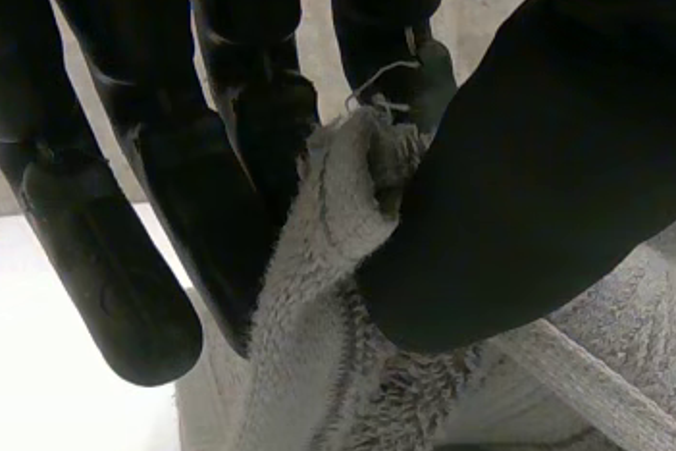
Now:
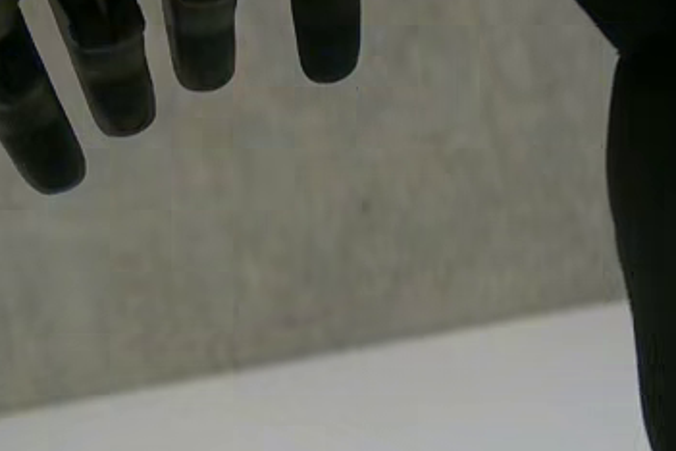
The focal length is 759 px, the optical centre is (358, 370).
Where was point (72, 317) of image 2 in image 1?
out of view
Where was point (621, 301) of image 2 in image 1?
hidden
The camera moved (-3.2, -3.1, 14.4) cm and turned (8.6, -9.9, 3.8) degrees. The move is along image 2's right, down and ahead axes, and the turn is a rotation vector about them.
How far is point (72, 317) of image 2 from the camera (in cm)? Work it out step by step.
In image 1: out of view, so can't triangulate
Depth by eye ~ 54.2 cm
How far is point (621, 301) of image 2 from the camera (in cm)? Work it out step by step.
In image 1: hidden, so can't triangulate
Depth by eye ~ 56.9 cm
